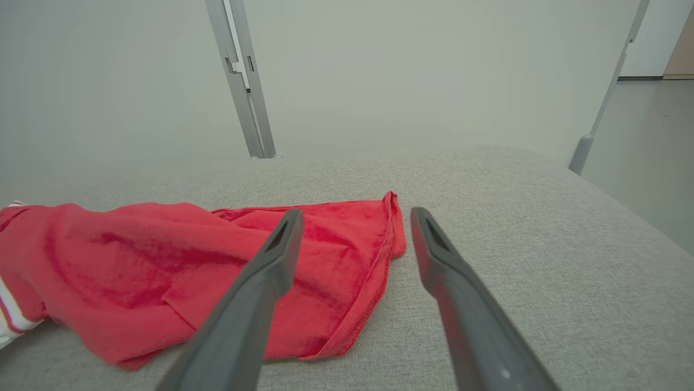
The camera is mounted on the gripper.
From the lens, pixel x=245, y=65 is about 664 mm away.
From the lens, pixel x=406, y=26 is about 630 mm away.
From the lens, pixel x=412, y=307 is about 204 mm away.
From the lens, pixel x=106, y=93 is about 678 mm away.
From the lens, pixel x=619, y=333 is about 180 mm away.
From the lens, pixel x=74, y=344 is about 193 mm away.
